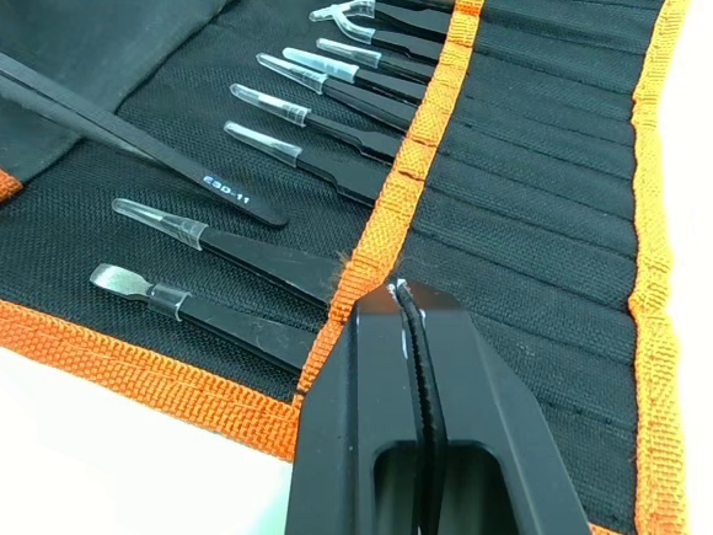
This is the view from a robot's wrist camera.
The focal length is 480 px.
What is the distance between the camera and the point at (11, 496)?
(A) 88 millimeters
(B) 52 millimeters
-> A
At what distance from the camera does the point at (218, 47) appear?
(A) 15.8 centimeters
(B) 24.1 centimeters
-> A
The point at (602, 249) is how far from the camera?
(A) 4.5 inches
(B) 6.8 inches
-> A
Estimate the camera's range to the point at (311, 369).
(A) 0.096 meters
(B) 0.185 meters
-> A
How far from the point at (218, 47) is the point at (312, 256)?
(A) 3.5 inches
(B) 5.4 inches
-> A
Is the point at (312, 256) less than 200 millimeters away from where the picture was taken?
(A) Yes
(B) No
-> A
